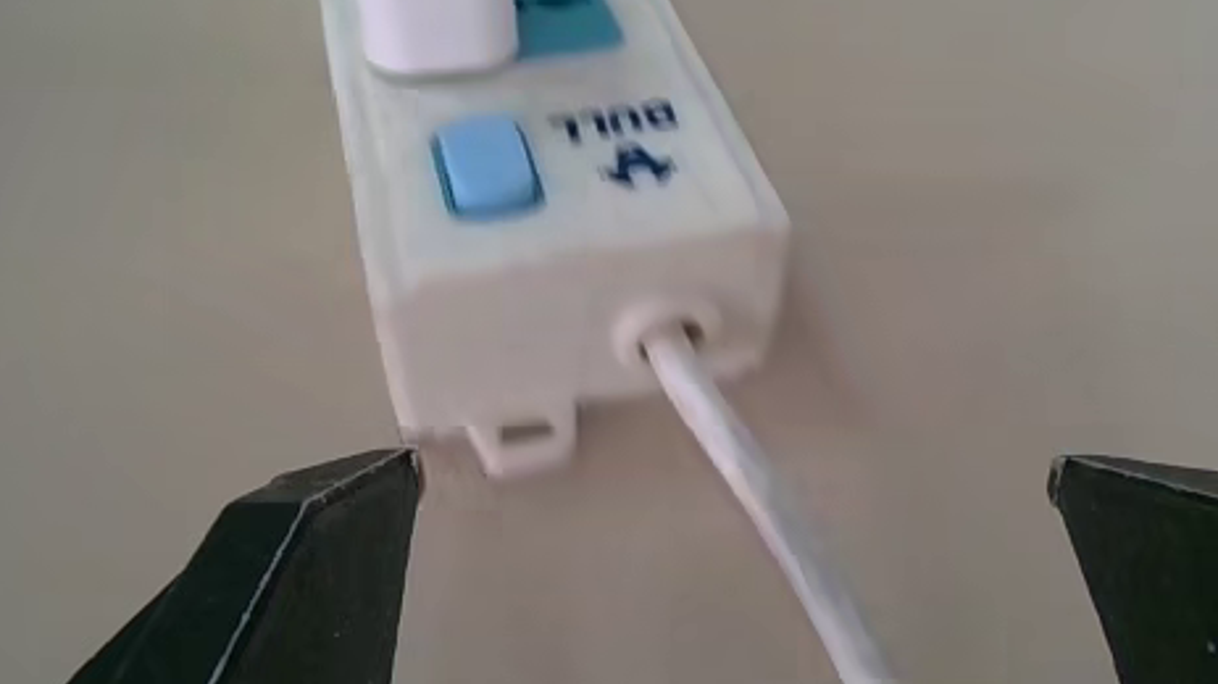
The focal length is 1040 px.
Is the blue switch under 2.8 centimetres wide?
Yep
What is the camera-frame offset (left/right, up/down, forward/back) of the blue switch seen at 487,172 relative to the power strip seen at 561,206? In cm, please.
left: 1.0, then up: 0.5, then back: 0.1
